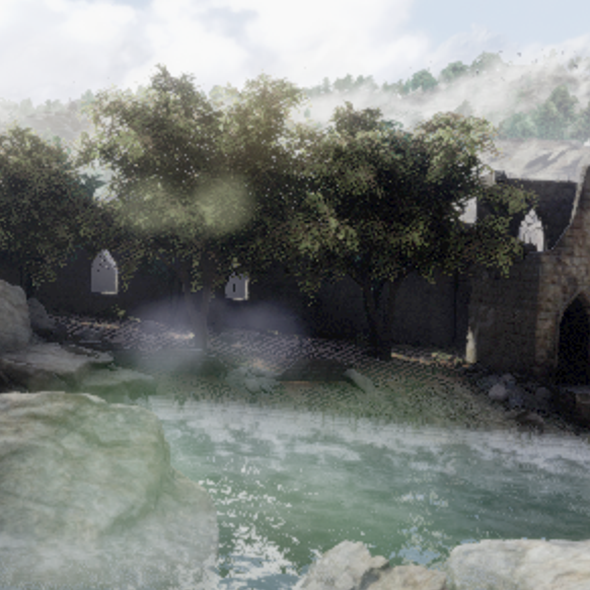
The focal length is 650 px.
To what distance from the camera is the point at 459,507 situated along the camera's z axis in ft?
64.0

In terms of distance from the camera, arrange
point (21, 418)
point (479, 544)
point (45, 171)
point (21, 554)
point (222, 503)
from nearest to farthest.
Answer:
point (21, 554) → point (21, 418) → point (479, 544) → point (222, 503) → point (45, 171)

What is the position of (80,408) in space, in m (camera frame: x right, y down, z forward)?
(-4.33, 2.25, 12.51)

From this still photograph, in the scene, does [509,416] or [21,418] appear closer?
[21,418]

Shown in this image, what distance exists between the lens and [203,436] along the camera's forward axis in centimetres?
2092

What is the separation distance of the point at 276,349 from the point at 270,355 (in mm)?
1708

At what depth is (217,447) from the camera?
20515mm

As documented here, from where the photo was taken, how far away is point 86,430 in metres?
12.3

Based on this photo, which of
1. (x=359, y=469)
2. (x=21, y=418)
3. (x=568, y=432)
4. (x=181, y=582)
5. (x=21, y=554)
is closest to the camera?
(x=21, y=554)

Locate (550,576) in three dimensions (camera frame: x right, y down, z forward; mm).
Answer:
(4453, 5056, 12851)

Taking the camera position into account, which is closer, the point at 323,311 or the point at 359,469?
the point at 359,469

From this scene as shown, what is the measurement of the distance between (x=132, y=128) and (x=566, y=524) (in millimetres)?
18136

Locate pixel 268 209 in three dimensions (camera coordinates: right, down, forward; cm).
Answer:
(-127, -354, 2668)

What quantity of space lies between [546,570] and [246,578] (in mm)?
5678

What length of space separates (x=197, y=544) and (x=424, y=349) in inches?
1196

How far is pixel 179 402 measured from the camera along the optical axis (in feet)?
75.0

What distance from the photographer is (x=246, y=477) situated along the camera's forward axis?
19.1 metres

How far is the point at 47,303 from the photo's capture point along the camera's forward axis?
3818 centimetres

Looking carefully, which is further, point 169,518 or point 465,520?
point 465,520

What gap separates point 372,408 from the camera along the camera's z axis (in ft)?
84.5

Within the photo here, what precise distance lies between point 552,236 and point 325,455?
70.7 ft

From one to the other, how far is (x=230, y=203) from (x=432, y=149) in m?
9.62

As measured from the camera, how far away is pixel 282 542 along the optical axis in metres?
15.9
